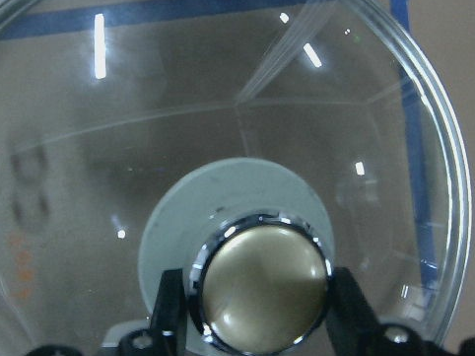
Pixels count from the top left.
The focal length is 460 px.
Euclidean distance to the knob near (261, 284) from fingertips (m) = 0.03
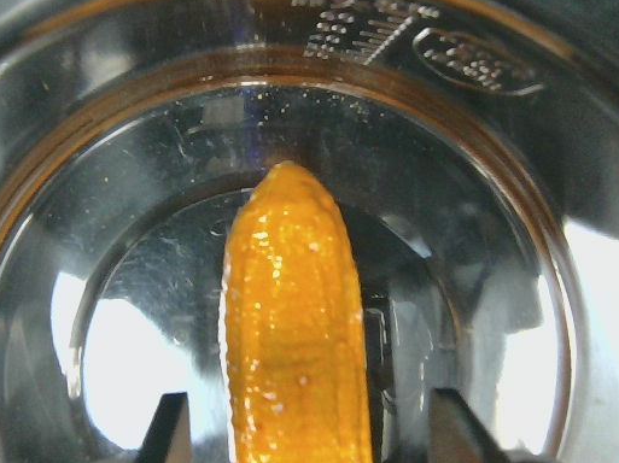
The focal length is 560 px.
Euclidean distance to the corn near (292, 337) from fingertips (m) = 0.03
